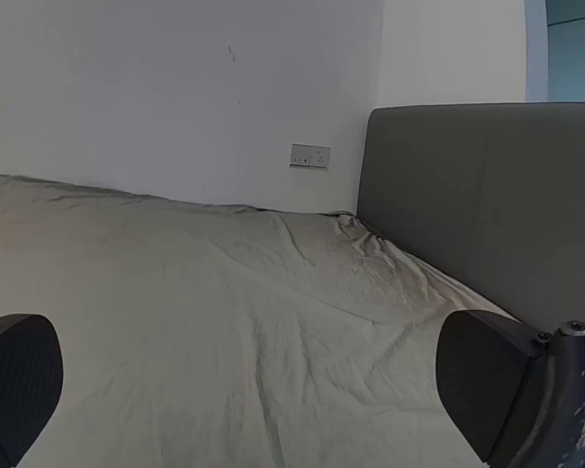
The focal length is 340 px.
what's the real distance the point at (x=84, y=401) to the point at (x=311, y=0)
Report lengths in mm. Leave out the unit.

1557

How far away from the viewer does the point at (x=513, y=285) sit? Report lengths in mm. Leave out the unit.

688

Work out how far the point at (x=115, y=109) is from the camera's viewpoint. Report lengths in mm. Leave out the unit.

1183

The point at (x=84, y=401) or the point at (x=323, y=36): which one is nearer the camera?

point at (x=84, y=401)

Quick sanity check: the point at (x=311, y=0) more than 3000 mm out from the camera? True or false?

false

